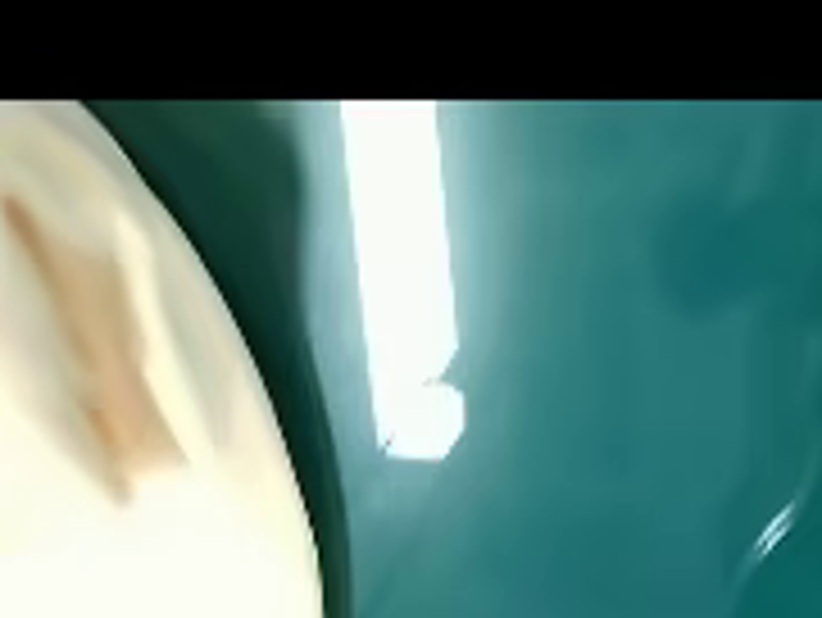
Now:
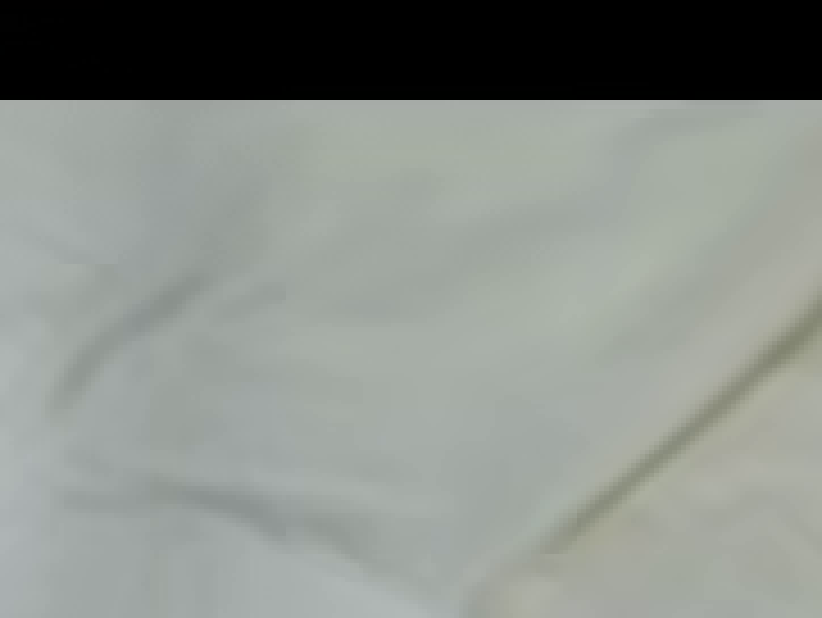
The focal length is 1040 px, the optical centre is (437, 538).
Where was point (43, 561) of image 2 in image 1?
out of view
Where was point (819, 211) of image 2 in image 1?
out of view
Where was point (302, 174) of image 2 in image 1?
out of view
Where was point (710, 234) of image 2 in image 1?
out of view
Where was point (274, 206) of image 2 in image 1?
out of view
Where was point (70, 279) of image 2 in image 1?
out of view
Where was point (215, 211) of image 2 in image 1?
out of view
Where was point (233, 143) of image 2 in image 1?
out of view
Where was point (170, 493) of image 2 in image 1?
out of view
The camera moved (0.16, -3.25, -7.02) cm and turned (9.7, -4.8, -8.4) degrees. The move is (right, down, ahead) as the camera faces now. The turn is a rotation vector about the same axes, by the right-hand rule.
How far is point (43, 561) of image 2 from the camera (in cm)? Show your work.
Same point in image 1: out of view, so can't triangulate
Estimated depth ≈ 47.4 cm
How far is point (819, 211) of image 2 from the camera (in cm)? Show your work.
Same point in image 1: out of view, so can't triangulate
Estimated depth ≈ 32.6 cm
